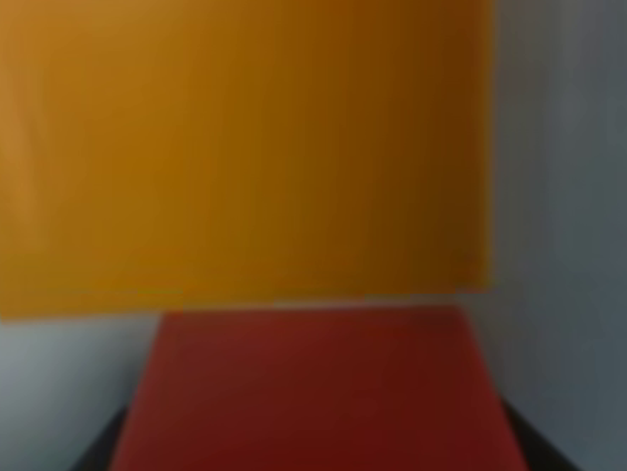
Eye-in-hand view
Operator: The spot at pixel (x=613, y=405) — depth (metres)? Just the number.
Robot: 0.14
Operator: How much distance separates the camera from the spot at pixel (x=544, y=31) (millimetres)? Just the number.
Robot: 112
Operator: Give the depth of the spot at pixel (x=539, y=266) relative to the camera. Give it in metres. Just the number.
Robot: 0.13
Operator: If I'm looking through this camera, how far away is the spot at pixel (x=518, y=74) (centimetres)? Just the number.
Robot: 11
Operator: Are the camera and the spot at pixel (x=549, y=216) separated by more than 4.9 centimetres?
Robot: yes
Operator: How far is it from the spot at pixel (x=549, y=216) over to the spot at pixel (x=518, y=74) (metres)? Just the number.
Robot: 0.02
